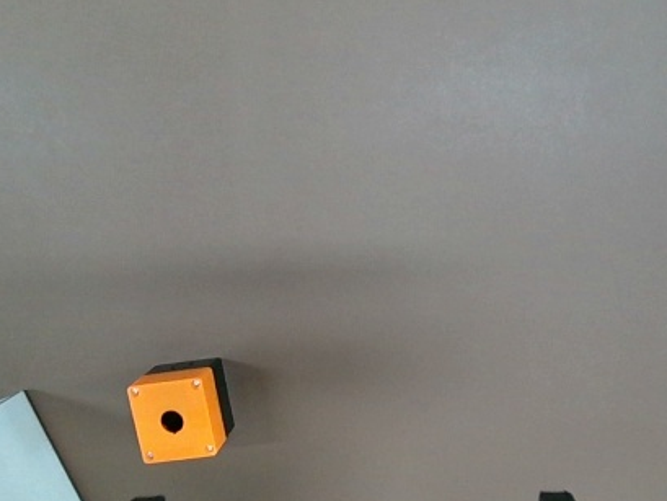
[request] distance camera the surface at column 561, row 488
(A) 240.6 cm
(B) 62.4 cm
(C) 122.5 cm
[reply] B
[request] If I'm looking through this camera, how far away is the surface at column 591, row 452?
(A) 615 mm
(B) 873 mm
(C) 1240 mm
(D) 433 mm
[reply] A
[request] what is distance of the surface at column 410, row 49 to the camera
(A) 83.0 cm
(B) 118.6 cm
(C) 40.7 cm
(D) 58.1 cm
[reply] D
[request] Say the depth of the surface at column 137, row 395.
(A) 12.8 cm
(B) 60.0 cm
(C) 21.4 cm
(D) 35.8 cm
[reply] B
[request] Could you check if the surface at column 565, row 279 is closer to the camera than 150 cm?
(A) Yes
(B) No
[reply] A
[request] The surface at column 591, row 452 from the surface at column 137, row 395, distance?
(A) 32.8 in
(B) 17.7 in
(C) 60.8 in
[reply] B
